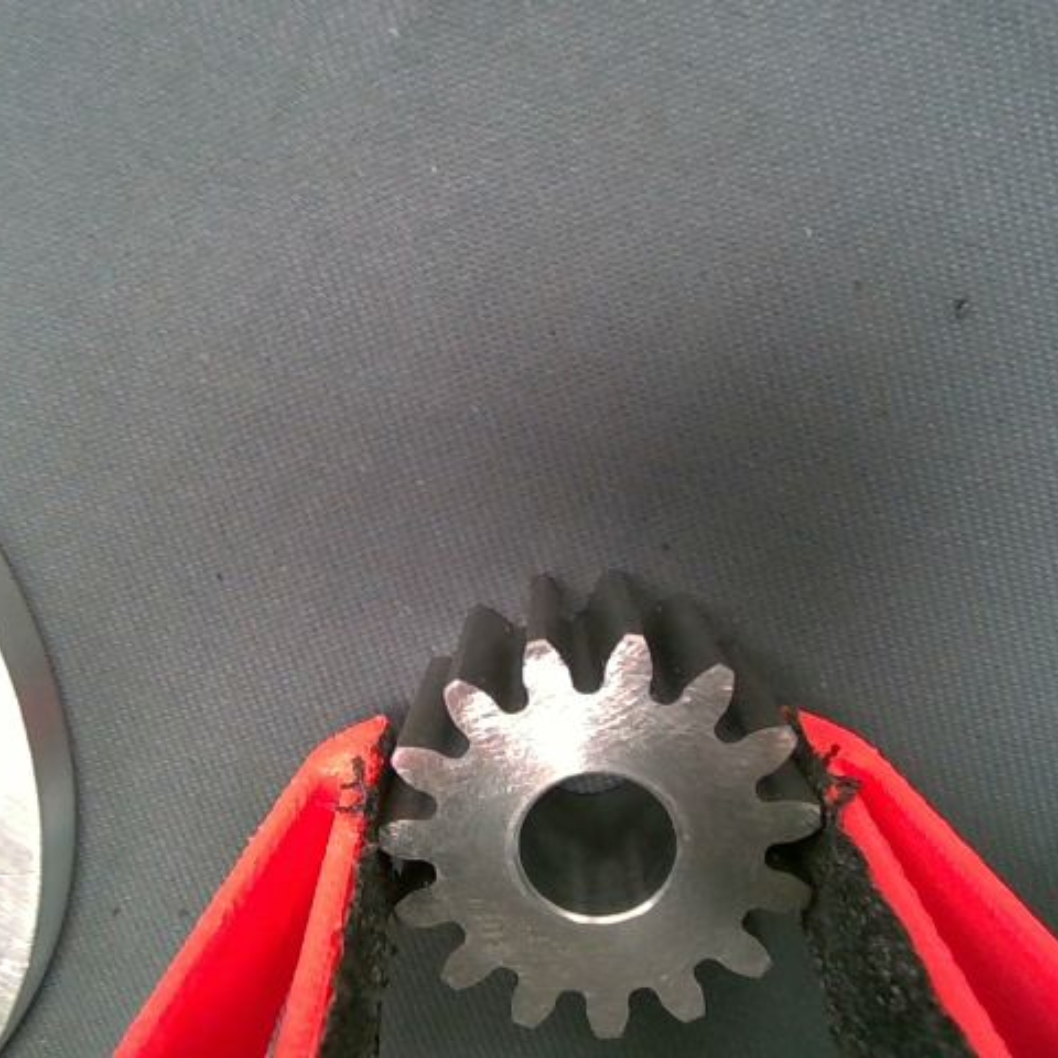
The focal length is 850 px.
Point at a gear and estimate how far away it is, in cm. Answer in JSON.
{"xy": [598, 836], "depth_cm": 9.0}
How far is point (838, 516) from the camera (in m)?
0.096
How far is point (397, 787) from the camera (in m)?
0.085
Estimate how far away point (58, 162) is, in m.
0.092
